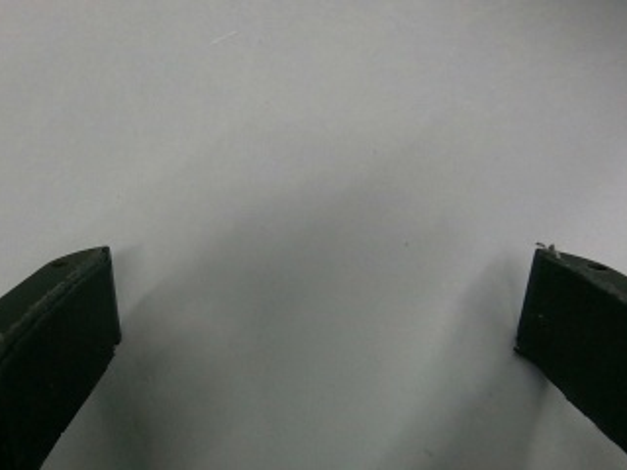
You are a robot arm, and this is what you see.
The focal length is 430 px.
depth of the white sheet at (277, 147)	0.128 m.
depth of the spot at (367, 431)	0.098 m.
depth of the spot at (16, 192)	0.116 m.
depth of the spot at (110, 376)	0.098 m.
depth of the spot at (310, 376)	0.102 m.
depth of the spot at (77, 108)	0.129 m.
